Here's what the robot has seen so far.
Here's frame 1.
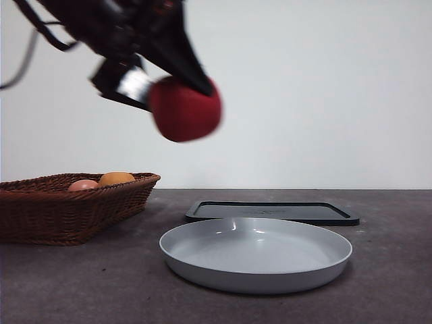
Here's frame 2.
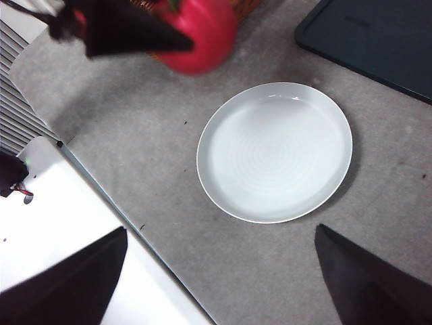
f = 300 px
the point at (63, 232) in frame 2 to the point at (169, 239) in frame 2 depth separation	58 millimeters
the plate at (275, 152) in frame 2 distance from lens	374 millimeters
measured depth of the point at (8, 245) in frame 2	463 millimeters
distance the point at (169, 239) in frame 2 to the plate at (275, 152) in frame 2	169 millimeters
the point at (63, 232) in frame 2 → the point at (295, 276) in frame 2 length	326 millimeters
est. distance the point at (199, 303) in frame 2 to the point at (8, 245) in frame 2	327 millimeters
